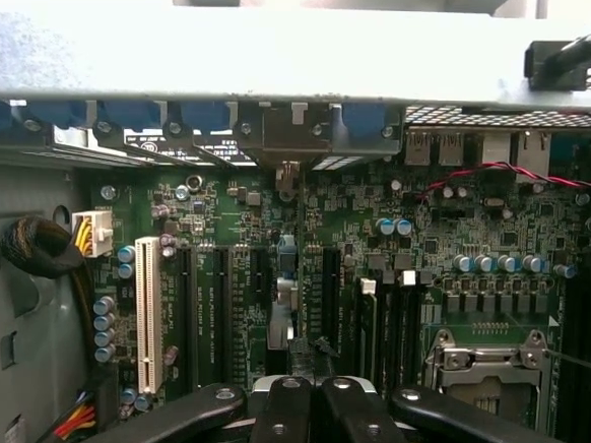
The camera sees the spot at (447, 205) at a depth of 23 centimetres.
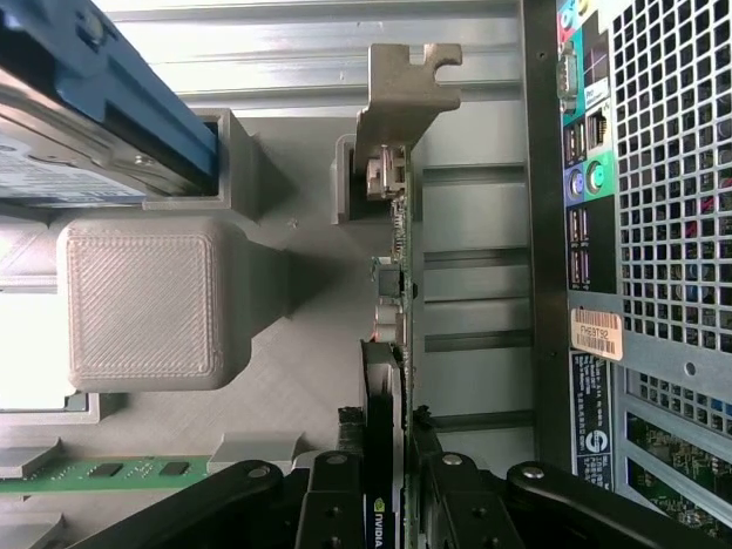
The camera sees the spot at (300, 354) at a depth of 22 centimetres.
